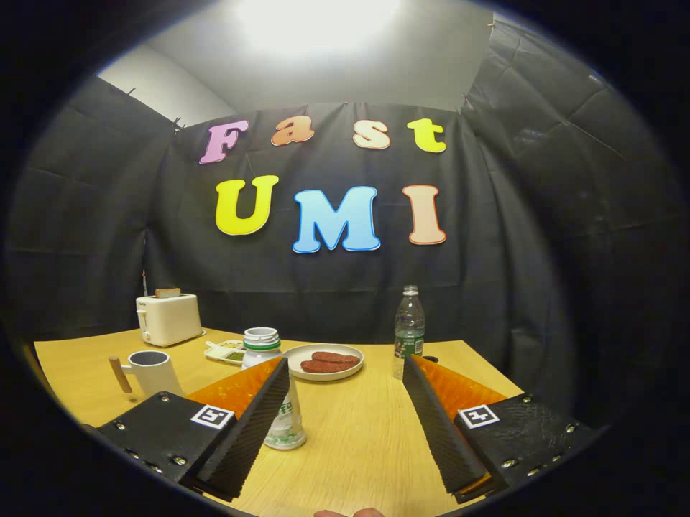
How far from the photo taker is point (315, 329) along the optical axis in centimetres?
82.8

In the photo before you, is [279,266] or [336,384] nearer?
[336,384]

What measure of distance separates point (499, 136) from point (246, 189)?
1161 mm

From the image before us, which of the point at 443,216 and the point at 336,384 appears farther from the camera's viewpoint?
the point at 443,216

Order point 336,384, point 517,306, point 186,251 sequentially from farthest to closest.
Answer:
point 186,251 → point 517,306 → point 336,384

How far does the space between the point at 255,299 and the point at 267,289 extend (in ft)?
0.218

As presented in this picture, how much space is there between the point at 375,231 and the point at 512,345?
73.5 cm

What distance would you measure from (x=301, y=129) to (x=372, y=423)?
1221mm

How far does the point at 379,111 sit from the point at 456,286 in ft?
3.328

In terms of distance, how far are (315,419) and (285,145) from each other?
111.9cm

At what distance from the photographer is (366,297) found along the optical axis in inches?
32.95

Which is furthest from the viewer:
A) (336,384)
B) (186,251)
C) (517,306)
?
(186,251)

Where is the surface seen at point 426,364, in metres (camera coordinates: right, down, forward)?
(0.048, 0.071, 0.119)

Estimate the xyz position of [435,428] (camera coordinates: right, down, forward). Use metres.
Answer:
(0.038, 0.081, 0.068)

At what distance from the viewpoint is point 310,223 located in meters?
0.877

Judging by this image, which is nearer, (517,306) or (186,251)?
(517,306)

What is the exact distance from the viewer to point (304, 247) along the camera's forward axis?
866mm

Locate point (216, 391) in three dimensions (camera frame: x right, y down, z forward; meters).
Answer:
(-0.063, 0.073, 0.083)

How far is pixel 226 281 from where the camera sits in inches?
33.75

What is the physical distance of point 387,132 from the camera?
0.931m

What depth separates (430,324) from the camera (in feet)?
2.665

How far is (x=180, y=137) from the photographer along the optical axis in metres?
0.975

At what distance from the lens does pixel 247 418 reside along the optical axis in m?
0.067
